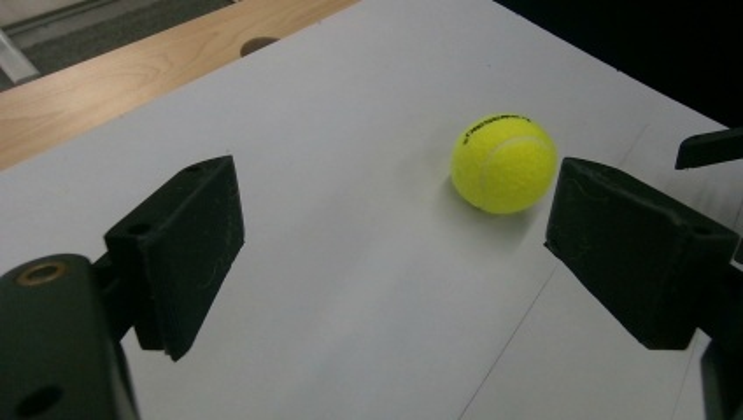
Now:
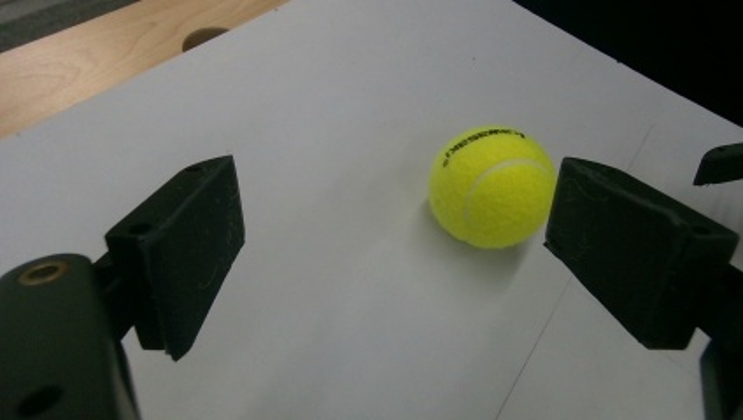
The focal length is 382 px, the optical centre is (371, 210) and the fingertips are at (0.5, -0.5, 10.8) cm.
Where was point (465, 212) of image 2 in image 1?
[481, 179]
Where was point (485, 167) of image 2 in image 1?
[498, 143]
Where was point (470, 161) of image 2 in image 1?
[486, 138]
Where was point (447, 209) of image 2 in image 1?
[466, 178]
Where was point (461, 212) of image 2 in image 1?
[478, 180]
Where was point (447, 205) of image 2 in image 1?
[466, 175]
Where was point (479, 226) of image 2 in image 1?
[492, 191]
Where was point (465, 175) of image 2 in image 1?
[481, 149]
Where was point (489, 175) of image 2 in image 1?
[501, 149]
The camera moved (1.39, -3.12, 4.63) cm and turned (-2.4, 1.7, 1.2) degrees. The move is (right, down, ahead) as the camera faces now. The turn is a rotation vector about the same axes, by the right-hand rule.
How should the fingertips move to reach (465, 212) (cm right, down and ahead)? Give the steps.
Match in image 1: (481, 179)
Lens distortion: small
With the camera's turn undone = (481, 179) rotated by (2.4, -1.7, -1.2) degrees = (468, 161)
Disparity in y = 161 - 212 = -51 px
Pixels from centre = 161 - 210 = -49 px
Depth = (focal length * move down - pixels from centre * move ahead) / disparity = (382 * (-3.12) - (-49) * 4.63) / (-51) = (-1191.84 - (-226.87)) / (-51) = -964.97 / (-51) = 18.9 cm
Right of the camera = (x - centre x) * depth / focal length = (465 - 371) * 18.9 / 382 = 4.7 cm
Down from the camera = (y - centre y) * depth / focal length = (212 - 210) * 18.9 / 382 = 0.1 cm
From the fingertips = (right, down, depth) - fingertips = (4.7, 0.1, 18.9) - (0.5, -0.5, 10.8) = (4.2, 0.6, 8.1) cm
Between the fingers? no
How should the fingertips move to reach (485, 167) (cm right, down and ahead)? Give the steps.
Match in image 1: (498, 143)
Lens distortion: small
With the camera's turn undone = (498, 143) rotated by (2.4, -1.7, -1.2) degrees = (485, 125)
Disparity in y = 125 - 167 = -42 px
Pixels from centre = 125 - 210 = -85 px
Depth = (focal length * move down - pixels from centre * move ahead) / disparity = (382 * (-3.12) - (-85) * 4.63) / (-42) = (-1191.84 - (-393.55)) / (-42) = -798.29 / (-42) = 19.0 cm
Right of the camera = (x - centre x) * depth / focal length = (485 - 371) * 19.0 / 382 = 5.7 cm
Down from the camera = (y - centre y) * depth / focal length = (167 - 210) * 19.0 / 382 = -2.1 cm
From the fingertips = (right, down, depth) - fingertips = (5.7, -2.1, 19.0) - (0.5, -0.5, 10.8) = (5.2, -1.6, 8.2) cm
Between the fingers? no
